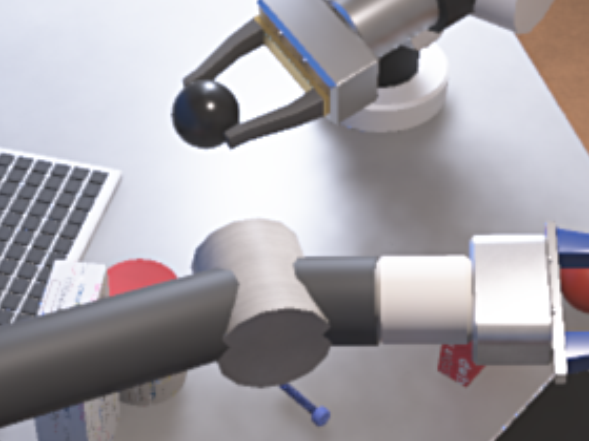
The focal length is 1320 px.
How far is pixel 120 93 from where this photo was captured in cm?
134.8

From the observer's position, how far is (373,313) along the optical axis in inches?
29.86

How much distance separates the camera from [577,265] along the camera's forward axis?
78.9 cm

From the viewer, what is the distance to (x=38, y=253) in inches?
45.45

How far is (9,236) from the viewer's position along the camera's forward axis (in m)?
1.168

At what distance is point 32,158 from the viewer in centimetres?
124.5
